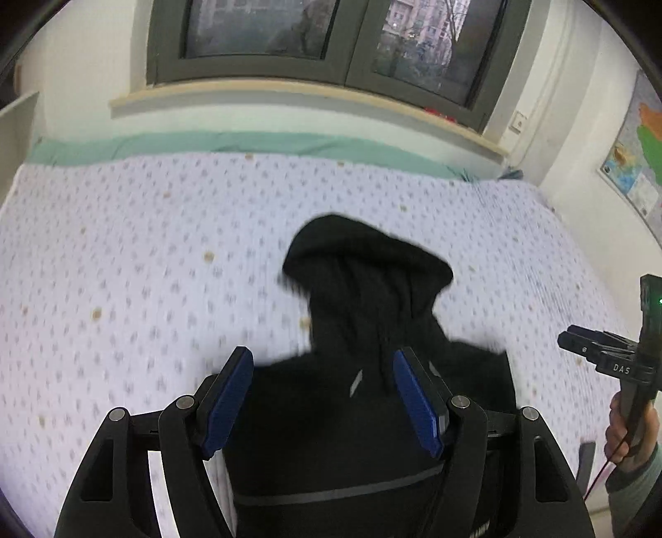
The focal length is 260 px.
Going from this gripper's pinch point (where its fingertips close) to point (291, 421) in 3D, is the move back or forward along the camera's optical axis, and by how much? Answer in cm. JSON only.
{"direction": "forward", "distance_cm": 15.8}

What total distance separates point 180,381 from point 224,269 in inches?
7.77

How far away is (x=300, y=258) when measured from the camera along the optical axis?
0.406 metres

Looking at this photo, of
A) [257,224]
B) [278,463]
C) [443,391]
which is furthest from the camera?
[257,224]

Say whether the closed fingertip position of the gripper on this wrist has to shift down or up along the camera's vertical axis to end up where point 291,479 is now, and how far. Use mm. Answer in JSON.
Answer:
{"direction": "down", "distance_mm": 205}

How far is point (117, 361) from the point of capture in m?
0.263

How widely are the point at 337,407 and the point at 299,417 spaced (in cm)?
5.3

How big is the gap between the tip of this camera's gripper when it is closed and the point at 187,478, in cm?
9.6

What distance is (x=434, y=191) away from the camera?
67.3cm

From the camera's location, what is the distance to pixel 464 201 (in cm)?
68.9

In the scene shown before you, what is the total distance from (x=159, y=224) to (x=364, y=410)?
0.479 metres

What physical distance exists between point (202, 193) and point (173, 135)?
0.954 ft

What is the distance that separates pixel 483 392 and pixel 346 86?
2.875 ft

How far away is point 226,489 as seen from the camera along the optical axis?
0.715ft

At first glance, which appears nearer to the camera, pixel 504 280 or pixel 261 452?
pixel 261 452

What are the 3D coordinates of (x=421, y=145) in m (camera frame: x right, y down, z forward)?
(0.326, -0.468, 0.744)

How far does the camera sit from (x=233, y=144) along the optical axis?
0.574m

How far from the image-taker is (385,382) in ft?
1.168

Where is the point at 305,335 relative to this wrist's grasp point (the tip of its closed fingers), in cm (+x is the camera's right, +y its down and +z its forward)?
(-3.1, 4.5, 24.9)

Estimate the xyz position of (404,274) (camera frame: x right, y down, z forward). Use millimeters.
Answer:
(140, -14, 448)

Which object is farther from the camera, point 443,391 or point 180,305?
point 180,305

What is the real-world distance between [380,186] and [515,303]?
1.545 ft

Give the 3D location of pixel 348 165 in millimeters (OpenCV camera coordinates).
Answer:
(59, -310, 629)

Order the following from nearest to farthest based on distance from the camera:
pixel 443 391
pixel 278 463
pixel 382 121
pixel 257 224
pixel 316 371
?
pixel 443 391 < pixel 278 463 < pixel 316 371 < pixel 257 224 < pixel 382 121

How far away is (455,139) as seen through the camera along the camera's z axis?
0.731m

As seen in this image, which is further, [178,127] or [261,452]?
[178,127]

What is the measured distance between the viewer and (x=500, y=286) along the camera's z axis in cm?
54.9
